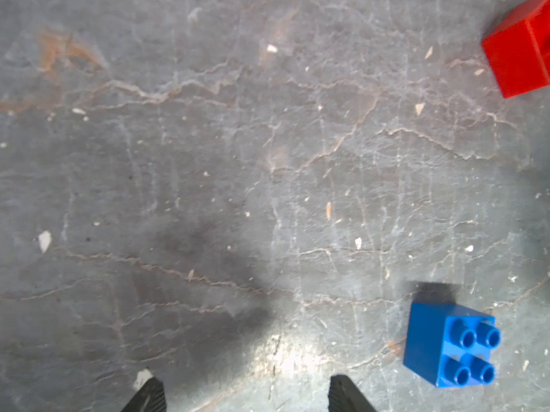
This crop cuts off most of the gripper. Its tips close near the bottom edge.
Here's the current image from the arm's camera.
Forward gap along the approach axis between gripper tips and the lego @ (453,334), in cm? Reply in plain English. The lego @ (453,334) lies ahead of the gripper tips, along the gripper axis, by 3.1 centimeters.
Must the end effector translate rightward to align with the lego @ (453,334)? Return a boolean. true
